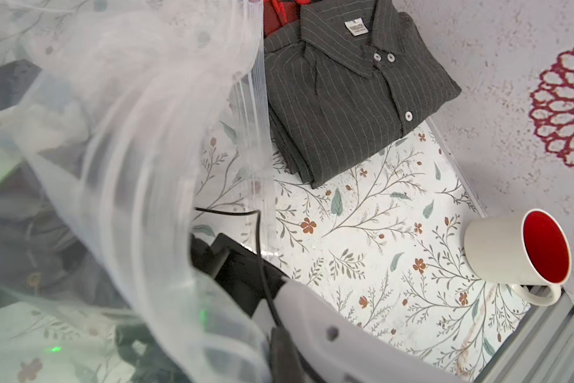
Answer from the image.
### Any idea how wide the shirt at <353, 88> is? Give it in cm. Round it. Tell me briefly.
From the image, the width of the shirt at <353, 88> is estimated at 18 centimetres.

### Find the depth of the shirt at <353, 88>. Give it in cm. Round it. Tell me briefly.
The shirt at <353, 88> lies at roughly 38 centimetres from the camera.

